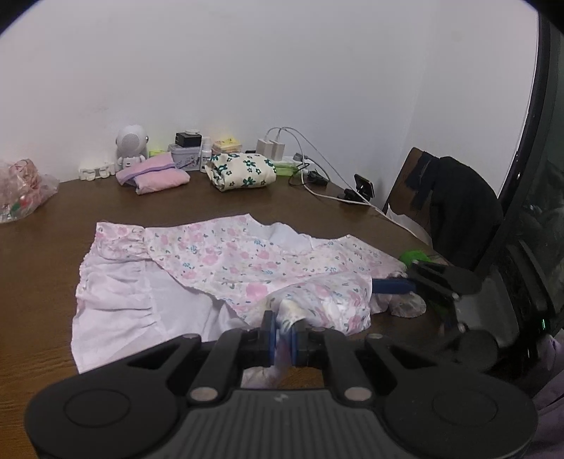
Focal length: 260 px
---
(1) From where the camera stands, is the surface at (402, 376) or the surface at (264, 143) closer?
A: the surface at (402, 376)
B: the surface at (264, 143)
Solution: A: the surface at (402, 376)
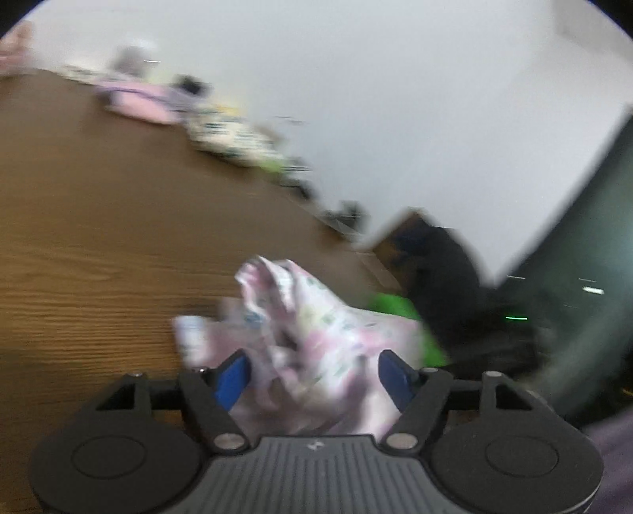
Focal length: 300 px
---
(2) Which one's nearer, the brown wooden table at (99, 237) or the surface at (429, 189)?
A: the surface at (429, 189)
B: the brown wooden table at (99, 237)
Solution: B: the brown wooden table at (99, 237)
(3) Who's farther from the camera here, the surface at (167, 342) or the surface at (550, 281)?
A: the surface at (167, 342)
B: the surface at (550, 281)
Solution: B: the surface at (550, 281)
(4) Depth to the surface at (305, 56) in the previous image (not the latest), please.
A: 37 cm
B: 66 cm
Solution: B: 66 cm
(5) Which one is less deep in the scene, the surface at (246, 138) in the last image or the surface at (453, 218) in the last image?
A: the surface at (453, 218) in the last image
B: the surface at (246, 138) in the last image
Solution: B: the surface at (246, 138) in the last image
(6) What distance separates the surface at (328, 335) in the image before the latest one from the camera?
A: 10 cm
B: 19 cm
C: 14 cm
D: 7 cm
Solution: A: 10 cm
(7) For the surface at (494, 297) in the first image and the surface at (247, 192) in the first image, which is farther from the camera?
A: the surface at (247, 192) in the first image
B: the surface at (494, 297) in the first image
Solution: A: the surface at (247, 192) in the first image
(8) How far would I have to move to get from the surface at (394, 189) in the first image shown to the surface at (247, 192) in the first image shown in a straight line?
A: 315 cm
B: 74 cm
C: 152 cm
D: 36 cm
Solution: B: 74 cm
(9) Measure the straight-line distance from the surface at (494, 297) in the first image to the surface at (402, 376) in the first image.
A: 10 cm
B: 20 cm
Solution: B: 20 cm
